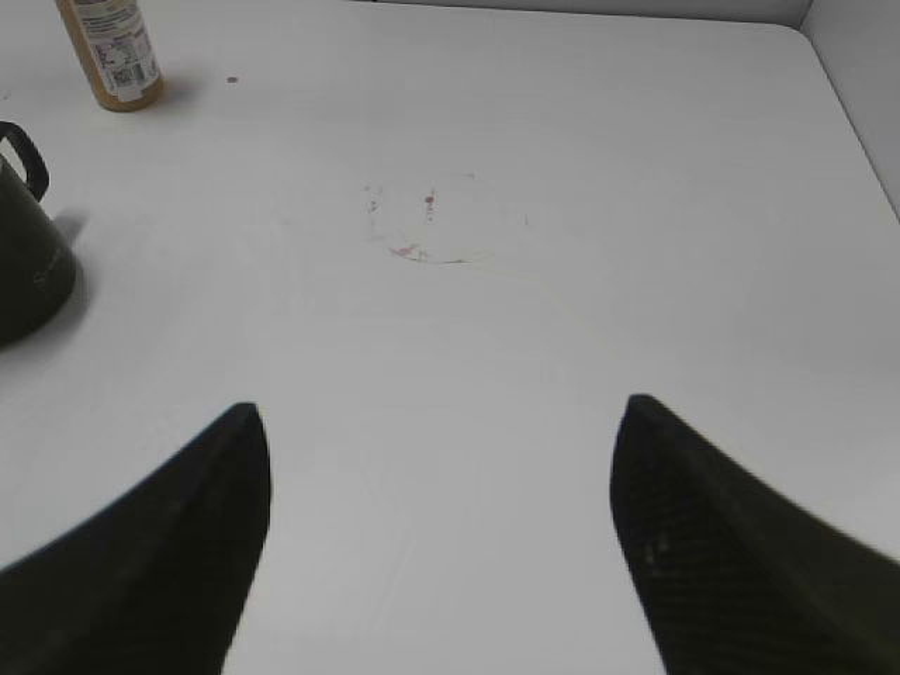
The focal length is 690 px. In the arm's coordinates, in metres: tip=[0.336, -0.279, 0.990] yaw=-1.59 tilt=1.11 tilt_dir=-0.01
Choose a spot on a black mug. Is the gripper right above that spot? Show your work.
Black mug: at (21, 253)
Spot straight below the gripper: below the image
Offset right in the image ≈ -0.218 m
Offset up in the image ≈ 0.199 m
Image right, in the arm's axes = (cos(yaw), sin(yaw)) = (cos(-1.59), sin(-1.59)) = (-0.019, -1.000)
Image up, in the arm's axes = (-sin(yaw), cos(yaw)) = (1.000, -0.019)
Move = offset right · image right + offset up · image up = -0.218 · (-0.019, -1.000) + 0.199 · (1.000, -0.019) = (0.203, 0.214) m
Target = tip + move = (0.336, -0.279) + (0.203, 0.214) = (0.539, -0.065) m
Distance to move = √(0.203² + 0.214²) = 0.295 m
Lined up (within 0.02 m)? 0.295 ≥ 0.02, so no
